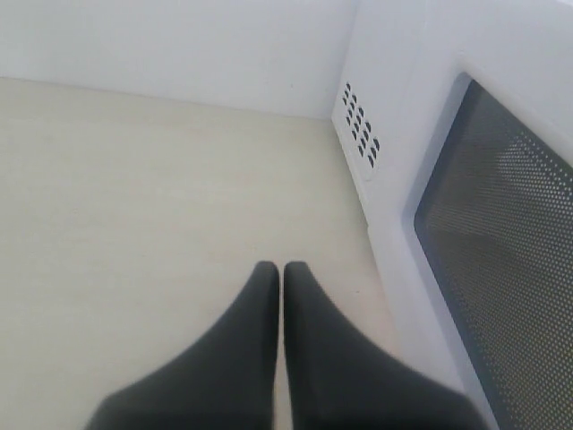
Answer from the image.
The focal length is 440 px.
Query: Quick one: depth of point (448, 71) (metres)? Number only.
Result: 0.328
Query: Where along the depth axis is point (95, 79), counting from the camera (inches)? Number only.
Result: 25.0
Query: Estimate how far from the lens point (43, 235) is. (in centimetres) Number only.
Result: 38.6
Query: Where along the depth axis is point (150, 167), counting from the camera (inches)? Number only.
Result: 19.7
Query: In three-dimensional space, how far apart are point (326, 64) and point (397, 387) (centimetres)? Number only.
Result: 61.9
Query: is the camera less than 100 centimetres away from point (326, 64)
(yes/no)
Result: Yes
